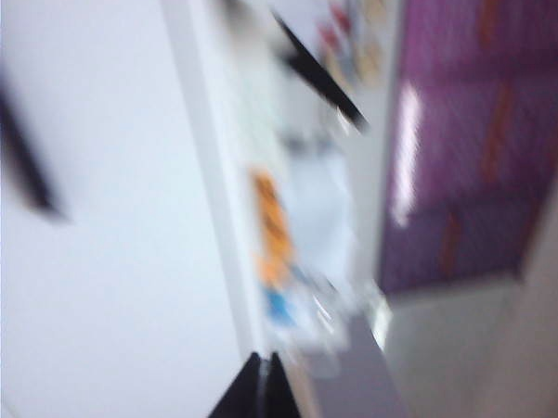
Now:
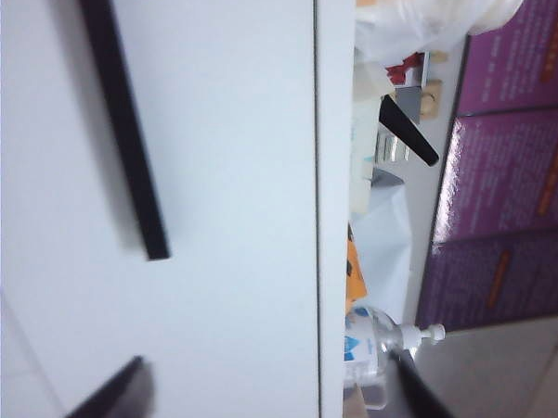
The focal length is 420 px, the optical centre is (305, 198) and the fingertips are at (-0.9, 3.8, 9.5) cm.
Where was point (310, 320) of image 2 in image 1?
[222, 278]
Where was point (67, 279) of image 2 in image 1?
out of view
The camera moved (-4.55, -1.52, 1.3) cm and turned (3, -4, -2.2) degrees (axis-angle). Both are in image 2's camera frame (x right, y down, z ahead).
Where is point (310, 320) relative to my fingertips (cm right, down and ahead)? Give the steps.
In image 1: (222, 278)
Lens distortion: small
Without the rotation = (222, 278) rotated by (-3, 4, 2.2) degrees = (248, 297)
Parallax in x = 248 - 310 = -62 px
Pixels from centre = 248 - 305 = -57 px
Depth = (focal length * move right - pixels from centre * move ahead) / parallax = (420 * (-4.55) - (-57) * 1.3) / (-62) = (-1911 - (-74.1)) / (-62) = -1836.9 / (-62) = 29.6 cm
Right of the camera = (x - centre x) * depth / focal length = (310 - 305) * 29.6 / 420 = 0.4 cm
Down from the camera = (y - centre y) * depth / focal length = (320 - 198) * 29.6 / 420 = 8.6 cm
Offset = (right, down, depth) - fingertips = (0.4, 8.6, 29.6) - (-0.9, 3.8, 9.5) = (1.3, 4.8, 20.1) cm
Would closing now pinch that exact spot? no
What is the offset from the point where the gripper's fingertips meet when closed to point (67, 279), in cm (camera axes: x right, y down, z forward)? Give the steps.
In image 1: out of view, so can't triangulate
Depth ≈ 25.4 cm
Right of the camera ≈ -14.2 cm
Down from the camera ≈ 4.9 cm
Offset = (right, down, depth) - fingertips = (-14.2, 4.9, 25.4) - (-0.9, 3.8, 9.5) = (-13.3, 1.1, 15.9) cm
Would closing now pinch that exact spot? no
